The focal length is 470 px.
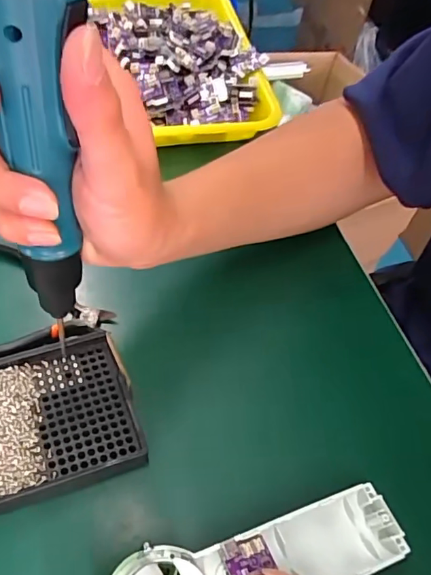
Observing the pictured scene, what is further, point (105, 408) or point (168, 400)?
point (168, 400)

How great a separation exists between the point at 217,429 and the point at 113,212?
8.23 inches

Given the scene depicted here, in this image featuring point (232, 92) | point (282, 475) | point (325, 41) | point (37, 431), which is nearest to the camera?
point (37, 431)

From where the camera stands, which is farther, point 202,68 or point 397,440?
point 202,68

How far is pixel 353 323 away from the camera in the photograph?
0.377 metres

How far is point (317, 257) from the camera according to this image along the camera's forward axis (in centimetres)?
39.4

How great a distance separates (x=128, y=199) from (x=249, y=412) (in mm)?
214

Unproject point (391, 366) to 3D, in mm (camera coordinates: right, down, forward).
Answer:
(123, 63, 361)

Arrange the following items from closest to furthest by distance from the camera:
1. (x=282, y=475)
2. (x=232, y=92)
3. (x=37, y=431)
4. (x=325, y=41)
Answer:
(x=37, y=431)
(x=282, y=475)
(x=232, y=92)
(x=325, y=41)

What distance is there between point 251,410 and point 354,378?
79 mm

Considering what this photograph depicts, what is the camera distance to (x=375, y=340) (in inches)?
14.58

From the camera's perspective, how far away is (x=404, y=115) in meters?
0.339

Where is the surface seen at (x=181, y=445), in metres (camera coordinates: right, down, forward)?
(-0.029, 0.123, 0.342)

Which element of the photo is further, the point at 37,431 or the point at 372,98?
the point at 372,98

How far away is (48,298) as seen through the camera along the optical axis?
244 mm

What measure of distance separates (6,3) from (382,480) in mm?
332

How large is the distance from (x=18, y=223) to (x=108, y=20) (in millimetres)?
358

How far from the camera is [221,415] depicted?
0.358m

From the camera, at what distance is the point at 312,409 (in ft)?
1.172

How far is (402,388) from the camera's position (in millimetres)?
352

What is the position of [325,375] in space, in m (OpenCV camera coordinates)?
(0.079, 0.072, 0.368)

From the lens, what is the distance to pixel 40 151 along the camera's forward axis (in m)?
0.191

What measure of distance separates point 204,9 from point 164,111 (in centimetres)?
17.7
